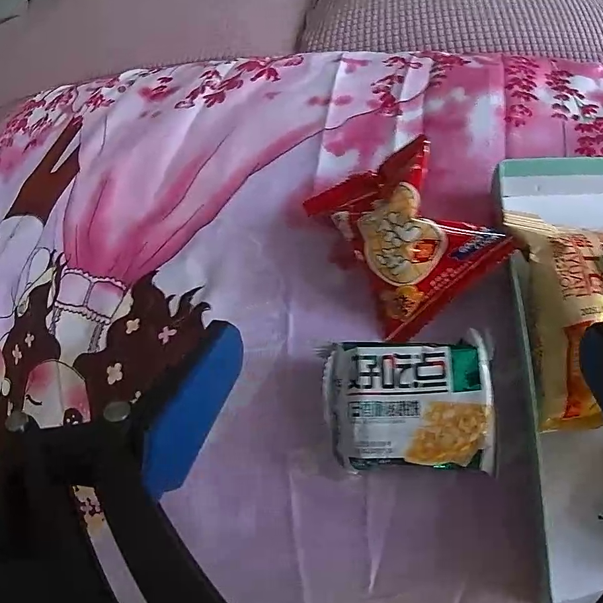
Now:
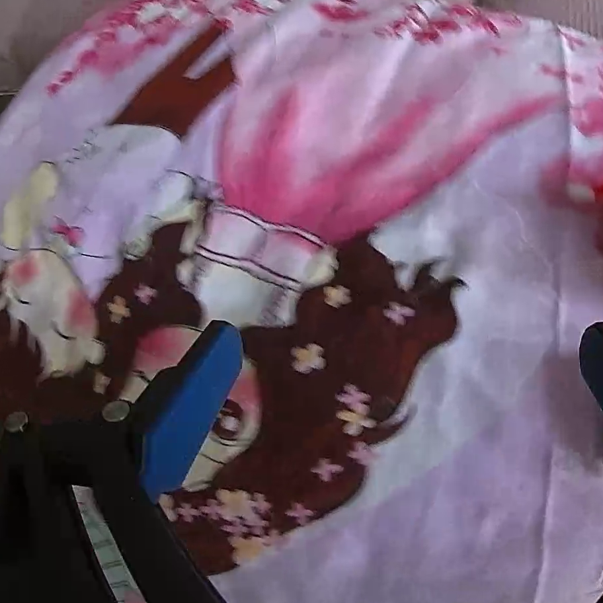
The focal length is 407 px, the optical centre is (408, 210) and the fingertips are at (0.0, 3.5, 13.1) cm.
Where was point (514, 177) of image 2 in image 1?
[260, 208]
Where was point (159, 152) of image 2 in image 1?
[32, 234]
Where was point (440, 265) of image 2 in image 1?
[196, 293]
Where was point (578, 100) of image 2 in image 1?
[339, 121]
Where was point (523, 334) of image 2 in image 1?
[257, 345]
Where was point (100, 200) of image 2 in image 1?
out of view
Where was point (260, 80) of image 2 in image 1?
[92, 166]
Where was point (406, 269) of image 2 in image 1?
[174, 299]
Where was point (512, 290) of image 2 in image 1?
[248, 308]
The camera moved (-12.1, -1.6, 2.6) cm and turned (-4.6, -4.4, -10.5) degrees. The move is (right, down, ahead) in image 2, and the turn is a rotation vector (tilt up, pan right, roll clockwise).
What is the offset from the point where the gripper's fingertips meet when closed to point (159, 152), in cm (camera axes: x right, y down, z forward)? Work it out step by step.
In image 1: (32, 234)
Lens distortion: too large to triangulate
Estimated depth ≈ 20.0 cm
Right of the camera ≈ -14.3 cm
Down from the camera ≈ -3.3 cm
Offset = (right, down, depth) − fingertips = (-14.3, -3.3, 20.0) − (0.0, 3.5, 13.1) = (-14.3, -6.8, 6.9) cm
If I closed now, would that point be between the fingertips? no
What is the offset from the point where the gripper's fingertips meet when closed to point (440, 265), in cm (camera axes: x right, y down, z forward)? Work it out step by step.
In image 1: (196, 293)
Lens distortion: too large to triangulate
Estimated depth ≈ 18.3 cm
Right of the camera = (x − centre x) × depth ÷ focal length = (440 − 408) × 18.3 ÷ 407 = 1.4 cm
Down from the camera = (y − centre y) × depth ÷ focal length = (265 − 210) × 18.3 ÷ 407 = 2.5 cm
Offset = (right, down, depth) − fingertips = (1.4, 2.5, 18.3) − (0.0, 3.5, 13.1) = (1.4, -1.0, 5.2) cm
If I closed now, would that point be between the fingertips? no
